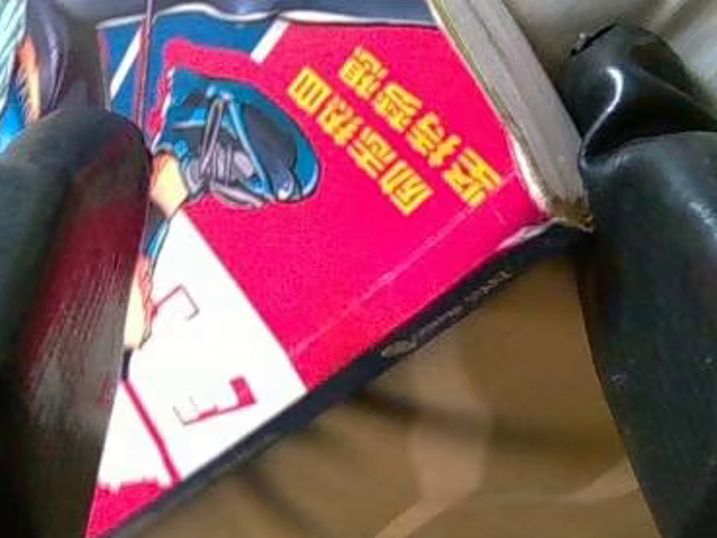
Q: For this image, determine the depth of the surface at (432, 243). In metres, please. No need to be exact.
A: The depth is 0.09 m.
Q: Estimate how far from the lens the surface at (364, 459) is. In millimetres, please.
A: I'd estimate 131 mm.
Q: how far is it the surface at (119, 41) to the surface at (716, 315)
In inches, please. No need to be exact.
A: 4 in
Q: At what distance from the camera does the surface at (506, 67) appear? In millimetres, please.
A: I'd say 85 mm.
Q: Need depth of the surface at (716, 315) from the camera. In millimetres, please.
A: Looks like 63 mm.
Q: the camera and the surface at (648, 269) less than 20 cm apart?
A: Yes.
